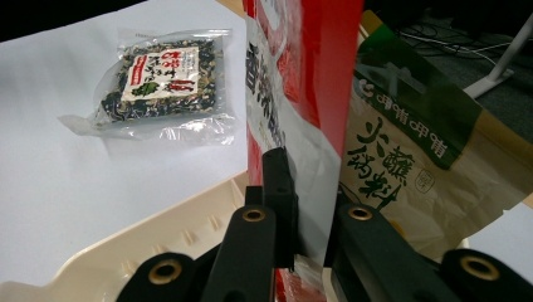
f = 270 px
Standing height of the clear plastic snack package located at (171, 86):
1.9 cm.
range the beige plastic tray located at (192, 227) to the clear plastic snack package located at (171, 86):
21.3 cm.
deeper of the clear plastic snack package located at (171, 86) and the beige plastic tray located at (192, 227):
The clear plastic snack package.
